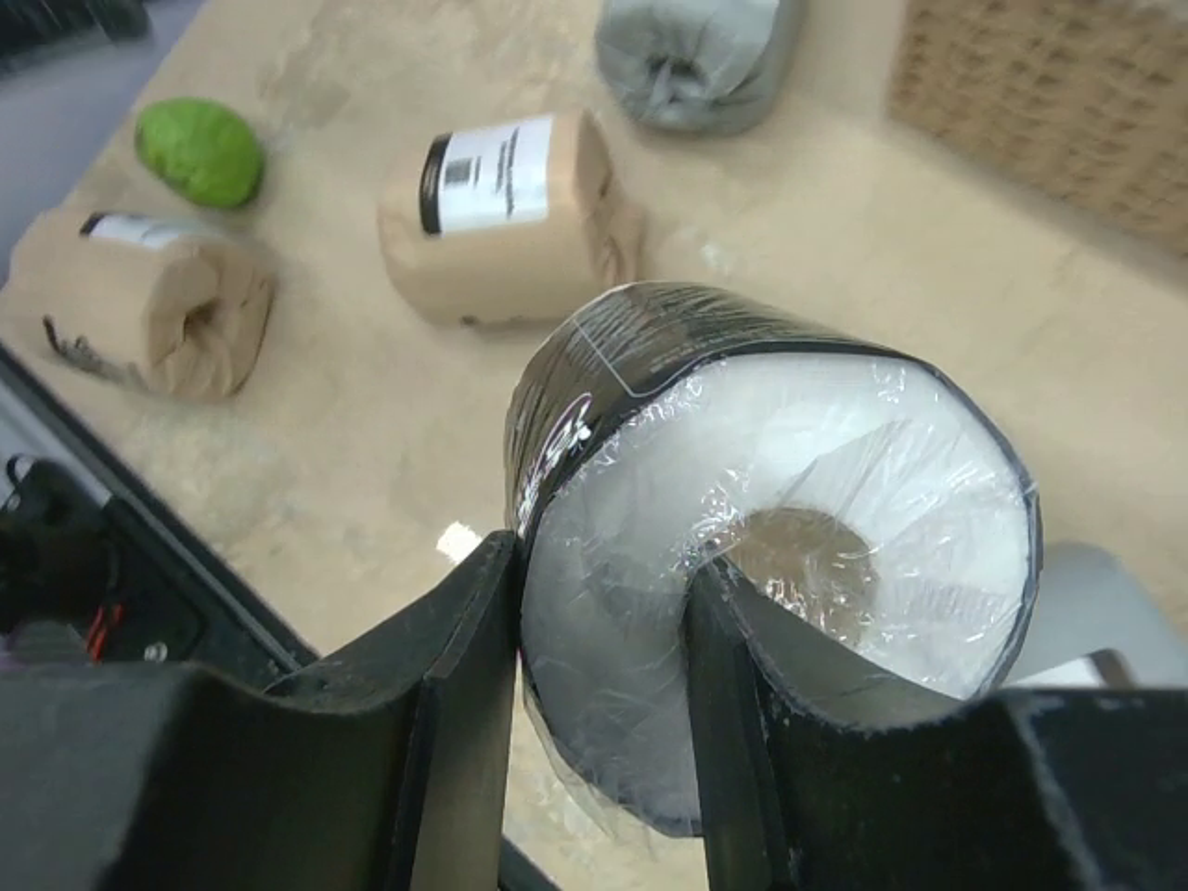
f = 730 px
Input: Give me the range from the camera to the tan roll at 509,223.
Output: 362 millimetres
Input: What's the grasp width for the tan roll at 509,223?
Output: 100 millimetres
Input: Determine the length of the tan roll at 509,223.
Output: 144 millimetres
